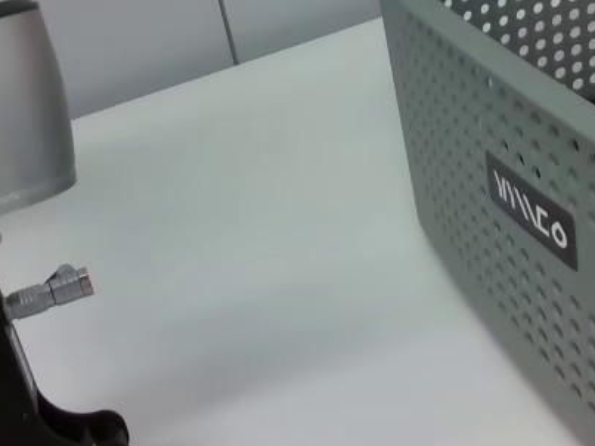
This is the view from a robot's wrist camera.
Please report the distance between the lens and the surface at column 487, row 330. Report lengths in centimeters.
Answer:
40.2 centimeters.
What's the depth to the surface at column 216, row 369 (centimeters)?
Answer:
41.4 centimeters.
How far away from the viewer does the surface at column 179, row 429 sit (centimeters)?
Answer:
39.0 centimeters.
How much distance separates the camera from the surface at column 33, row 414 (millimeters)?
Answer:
252 millimeters.
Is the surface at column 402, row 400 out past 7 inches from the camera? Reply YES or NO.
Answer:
YES.
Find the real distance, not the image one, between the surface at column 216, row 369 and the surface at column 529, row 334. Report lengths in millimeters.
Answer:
145 millimeters.
